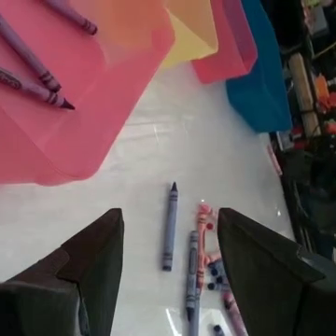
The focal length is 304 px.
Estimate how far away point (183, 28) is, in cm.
28.0
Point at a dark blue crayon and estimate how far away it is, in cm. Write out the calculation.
Pixel: (169, 227)
Edges: (166, 271), (173, 182)
Size in the image = √((173 - 166)² + (271 - 182)²) = 89 px
Physical size ≈ 9.2 cm
Distance = focal length · physical size / size in the image = 304 · 9.2 / 89 = 31.4 cm
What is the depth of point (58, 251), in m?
0.073
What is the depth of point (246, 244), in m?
0.081
